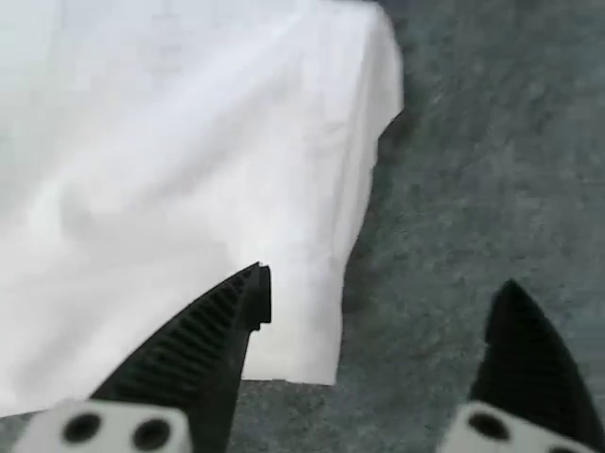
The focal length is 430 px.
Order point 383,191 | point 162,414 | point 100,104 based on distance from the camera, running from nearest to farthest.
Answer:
point 162,414 < point 100,104 < point 383,191

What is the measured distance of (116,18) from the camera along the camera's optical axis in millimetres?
165

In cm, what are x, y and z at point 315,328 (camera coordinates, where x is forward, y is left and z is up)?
(18.6, -0.8, -4.7)

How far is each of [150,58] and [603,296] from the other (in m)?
0.242

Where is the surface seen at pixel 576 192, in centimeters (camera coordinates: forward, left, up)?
(20.7, -13.4, 1.4)

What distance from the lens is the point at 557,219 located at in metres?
0.208

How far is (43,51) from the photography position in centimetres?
16.4

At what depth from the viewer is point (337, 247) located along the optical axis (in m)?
0.186

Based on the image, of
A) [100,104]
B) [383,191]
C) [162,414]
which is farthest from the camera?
[383,191]

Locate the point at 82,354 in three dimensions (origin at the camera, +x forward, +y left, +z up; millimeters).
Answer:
(184, 92, -57)

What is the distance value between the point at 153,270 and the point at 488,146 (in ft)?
0.520

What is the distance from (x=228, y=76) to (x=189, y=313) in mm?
105

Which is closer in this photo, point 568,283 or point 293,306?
point 293,306

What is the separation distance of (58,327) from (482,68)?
21.4 centimetres

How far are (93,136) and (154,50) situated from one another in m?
0.042

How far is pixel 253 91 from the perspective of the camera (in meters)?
0.175

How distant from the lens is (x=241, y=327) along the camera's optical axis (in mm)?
110

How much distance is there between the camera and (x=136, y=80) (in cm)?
16.9

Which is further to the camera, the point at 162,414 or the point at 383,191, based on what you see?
the point at 383,191

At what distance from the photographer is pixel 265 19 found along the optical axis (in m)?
0.171

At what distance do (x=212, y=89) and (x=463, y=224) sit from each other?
0.128 m

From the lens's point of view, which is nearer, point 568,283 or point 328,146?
point 328,146

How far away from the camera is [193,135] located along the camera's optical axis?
175 millimetres
